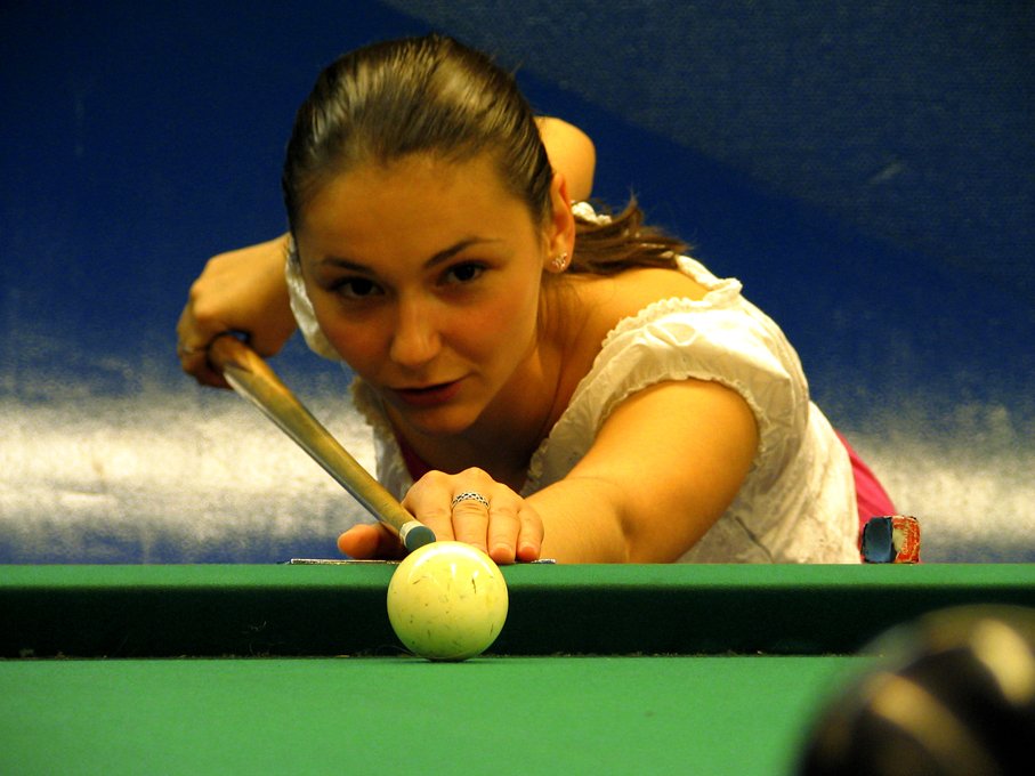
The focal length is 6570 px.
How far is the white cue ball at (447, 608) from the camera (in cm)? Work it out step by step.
Edges: (386, 601), (508, 601)
True size ≈ 6.4 cm
Apparent size = 508 - 386 = 122 px
Depth = focal length × true size / apparent size = 6570 × 6.4 / 122 = 344.7 cm
